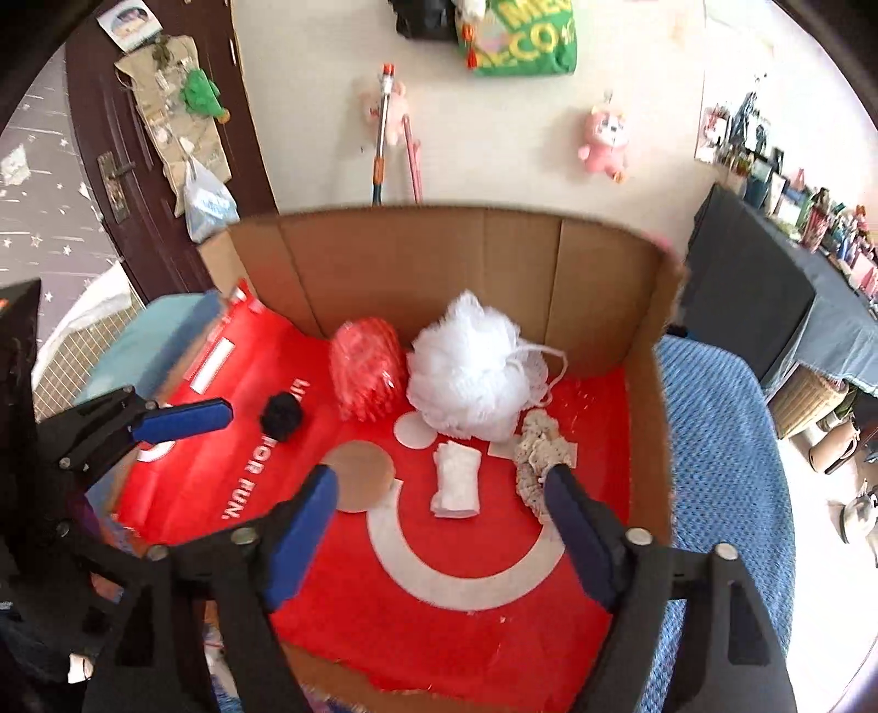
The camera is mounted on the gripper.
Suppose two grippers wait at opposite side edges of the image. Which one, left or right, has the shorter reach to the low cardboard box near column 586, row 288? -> right
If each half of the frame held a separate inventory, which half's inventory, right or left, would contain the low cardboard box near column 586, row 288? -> right
